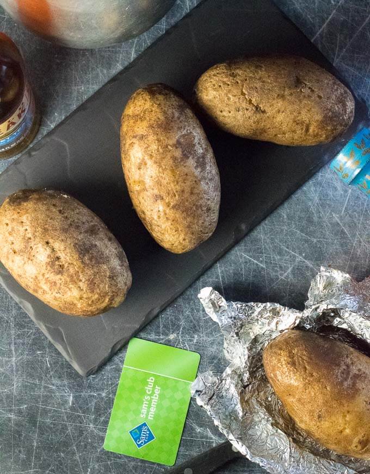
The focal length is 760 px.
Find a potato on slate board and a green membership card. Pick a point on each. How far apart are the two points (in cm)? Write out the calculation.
Potato on slate board: at (170, 169), depth ~ 49.5 cm
Green membership card: at (152, 402), depth ~ 57.6 cm
Gap across the image ~ 16.9 cm
Depth gap = 57.6 - 49.5 = 8.1 cm
Straight-line distance = sqrt(gap across the image**2 + depth gap**2) = sqrt(16.9**2 + 8.1**2) = 18.7 cm
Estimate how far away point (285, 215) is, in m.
0.584
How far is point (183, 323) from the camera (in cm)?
57.9
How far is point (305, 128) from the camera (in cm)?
52.0
